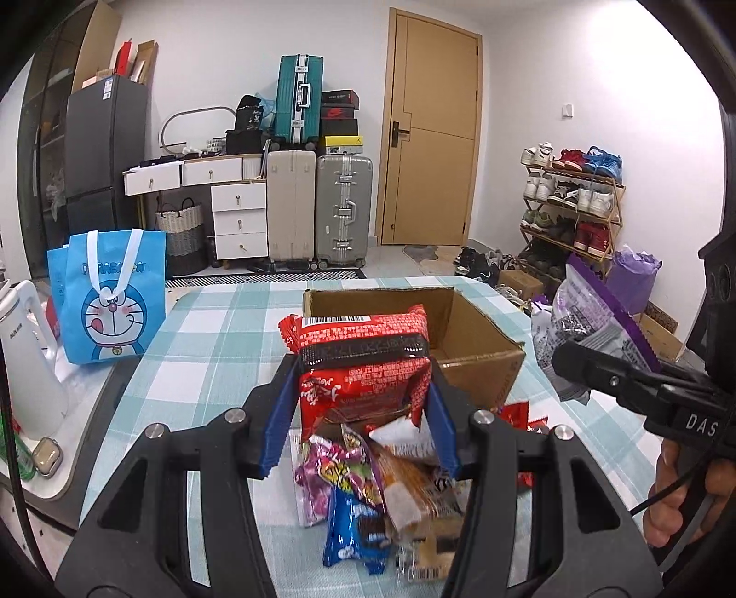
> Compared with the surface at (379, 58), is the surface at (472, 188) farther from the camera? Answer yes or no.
Yes.
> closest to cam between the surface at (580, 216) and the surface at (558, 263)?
The surface at (580, 216).
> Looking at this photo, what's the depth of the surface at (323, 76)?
About 5.6 ft.
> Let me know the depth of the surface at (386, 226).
About 7.9 ft.
